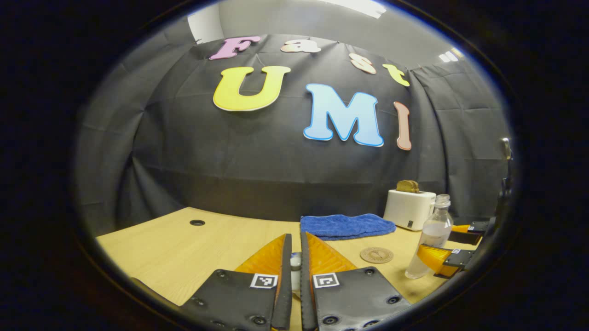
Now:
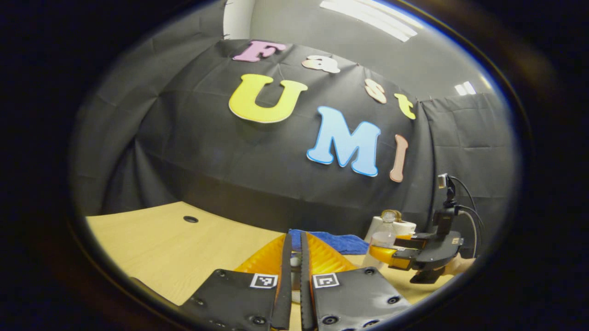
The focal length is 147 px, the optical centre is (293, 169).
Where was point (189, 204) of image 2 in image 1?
[195, 208]
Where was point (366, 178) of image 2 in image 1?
[372, 149]
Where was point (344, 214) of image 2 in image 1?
[358, 193]
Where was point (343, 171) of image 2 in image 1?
[346, 145]
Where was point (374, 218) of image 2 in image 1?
[390, 191]
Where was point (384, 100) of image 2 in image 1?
[373, 71]
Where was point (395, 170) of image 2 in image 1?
[401, 138]
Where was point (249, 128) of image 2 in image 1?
[238, 119]
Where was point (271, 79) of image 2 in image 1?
[252, 68]
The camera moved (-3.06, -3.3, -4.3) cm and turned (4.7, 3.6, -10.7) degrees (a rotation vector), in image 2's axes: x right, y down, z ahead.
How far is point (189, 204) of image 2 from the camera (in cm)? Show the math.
In image 1: (195, 208)
Lens distortion: too large to triangulate
Depth: about 57.0 cm
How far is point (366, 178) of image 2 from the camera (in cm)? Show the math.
In image 1: (372, 149)
Lens distortion: too large to triangulate
Depth: about 68.3 cm
